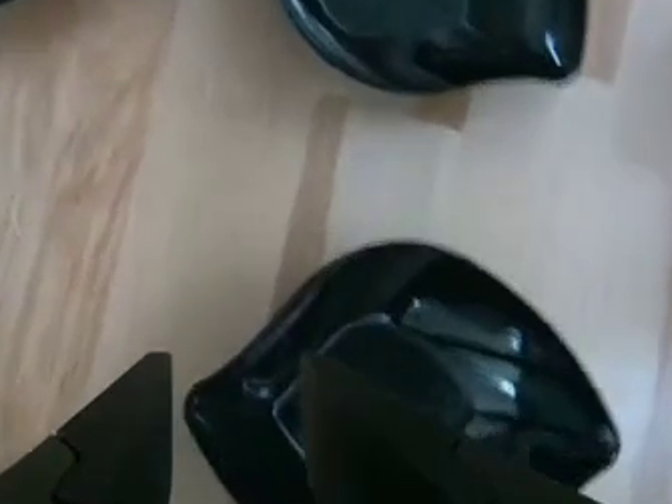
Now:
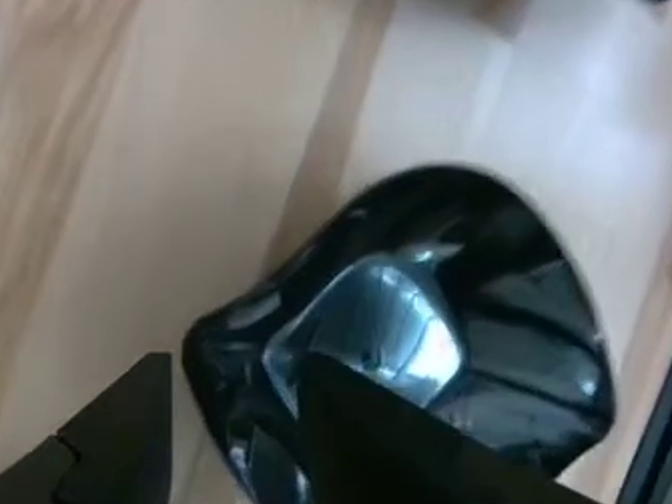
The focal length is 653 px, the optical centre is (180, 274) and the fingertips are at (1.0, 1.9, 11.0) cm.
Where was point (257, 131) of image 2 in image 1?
[244, 232]
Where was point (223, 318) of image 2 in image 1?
[225, 381]
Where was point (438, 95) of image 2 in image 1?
[399, 183]
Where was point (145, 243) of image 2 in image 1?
[165, 331]
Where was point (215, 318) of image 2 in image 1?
[217, 381]
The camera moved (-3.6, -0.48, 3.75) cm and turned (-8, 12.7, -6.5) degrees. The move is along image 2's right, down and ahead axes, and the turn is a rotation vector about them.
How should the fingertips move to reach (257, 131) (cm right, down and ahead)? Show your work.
Match in image 1: (244, 232)
Lens distortion: small
Without the rotation = (244, 232) rotated by (8, -12.7, 6.5) degrees = (108, 138)
Parallax in x = 108 - 257 = -149 px
Pixels from centre = 108 - 180 = -72 px
Depth = (focal length * move right - pixels from centre * move ahead) / parallax = (653 * (-3.6) - (-72) * 3.75) / (-149) = (-2350.8 - (-270)) / (-149) = -2080.8 / (-149) = 14.0 cm
Right of the camera = (x - centre x) * depth / focal length = (257 - 180) * 14.0 / 653 = 1.7 cm
Down from the camera = (y - centre y) * depth / focal length = (131 - 274) * 14.0 / 653 = -3.1 cm
Offset = (right, down, depth) - fingertips = (1.7, -3.1, 14.0) - (1.0, 1.9, 11.0) = (0.7, -5.0, 3.0) cm
Between the fingers? no
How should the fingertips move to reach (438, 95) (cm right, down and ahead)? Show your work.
Match in image 1: (399, 183)
Lens distortion: small
Without the rotation = (399, 183) rotated by (8, -12.7, 6.5) degrees = (264, 111)
Parallax in x = 264 - 438 = -174 px
Pixels from centre = 264 - 180 = 84 px
Depth = (focal length * move right - pixels from centre * move ahead) / parallax = (653 * (-3.6) - 84 * 3.75) / (-174) = (-2350.8 - 315) / (-174) = -2665.8 / (-174) = 15.3 cm
Right of the camera = (x - centre x) * depth / focal length = (438 - 180) * 15.3 / 653 = 6.0 cm
Down from the camera = (y - centre y) * depth / focal length = (95 - 274) * 15.3 / 653 = -4.2 cm
Offset = (right, down, depth) - fingertips = (6.0, -4.2, 15.3) - (1.0, 1.9, 11.0) = (5.0, -6.1, 4.3) cm
Between the fingers? no
